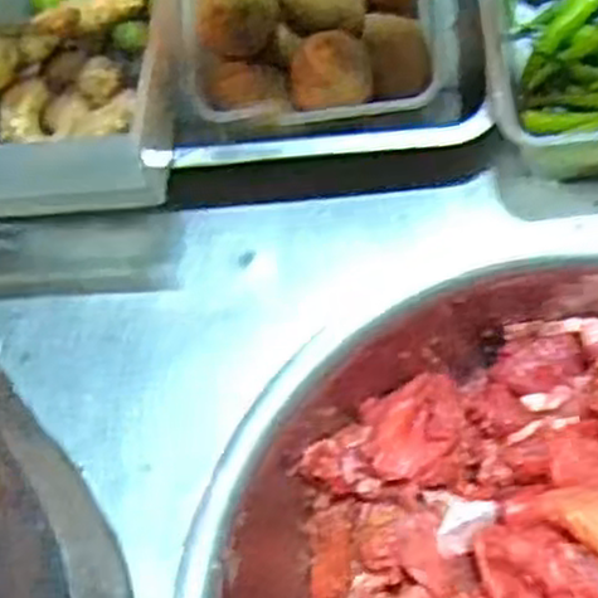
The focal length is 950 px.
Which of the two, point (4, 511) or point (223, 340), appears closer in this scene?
point (4, 511)

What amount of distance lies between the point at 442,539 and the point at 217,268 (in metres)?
0.244

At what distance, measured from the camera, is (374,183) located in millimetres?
615

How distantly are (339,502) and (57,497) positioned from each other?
152 mm

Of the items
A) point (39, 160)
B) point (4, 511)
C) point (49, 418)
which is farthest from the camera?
point (49, 418)

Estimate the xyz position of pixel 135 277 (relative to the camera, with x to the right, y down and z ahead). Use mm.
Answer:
(-106, -14, 639)

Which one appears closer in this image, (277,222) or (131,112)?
(131,112)

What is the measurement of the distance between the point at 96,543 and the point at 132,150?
0.218 meters

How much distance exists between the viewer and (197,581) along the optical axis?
17.58 inches

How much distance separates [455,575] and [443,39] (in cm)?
36.0

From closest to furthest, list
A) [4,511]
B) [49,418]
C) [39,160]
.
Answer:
1. [4,511]
2. [39,160]
3. [49,418]

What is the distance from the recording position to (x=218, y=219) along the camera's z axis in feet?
2.072

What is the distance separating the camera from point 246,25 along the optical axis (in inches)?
22.98

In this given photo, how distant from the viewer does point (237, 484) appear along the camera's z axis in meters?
0.458

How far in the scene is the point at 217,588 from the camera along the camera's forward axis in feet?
1.464

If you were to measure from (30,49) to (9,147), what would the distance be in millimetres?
59

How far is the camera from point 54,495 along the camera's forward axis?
52.4 cm

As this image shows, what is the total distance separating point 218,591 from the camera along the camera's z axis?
1.466ft

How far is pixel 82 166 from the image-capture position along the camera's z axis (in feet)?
1.788

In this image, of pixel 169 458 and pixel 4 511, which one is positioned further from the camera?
pixel 169 458

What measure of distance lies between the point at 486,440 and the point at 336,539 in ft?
0.320

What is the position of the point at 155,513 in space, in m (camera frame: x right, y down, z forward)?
(-0.086, 0.130, 0.586)

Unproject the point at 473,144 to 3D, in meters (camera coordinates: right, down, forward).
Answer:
(0.111, -0.098, 0.598)
